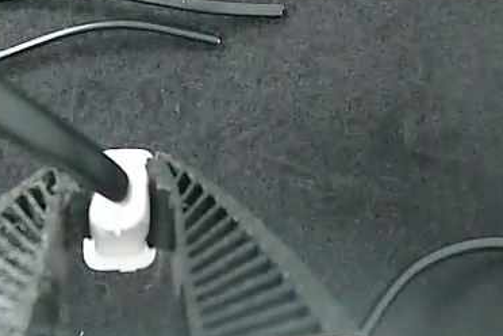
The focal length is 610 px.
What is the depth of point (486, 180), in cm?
18.5
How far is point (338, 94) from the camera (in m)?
0.200
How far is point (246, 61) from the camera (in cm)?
20.8
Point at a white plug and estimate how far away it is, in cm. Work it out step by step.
Position in the image: (121, 239)
Edges: (88, 210), (149, 210)
Size in the image = 149 - 88 = 61 px
Actual size ~ 1.2 cm
Distance = focal length * actual size / size in the image = 610 * 1.2 / 61 = 12.0 cm
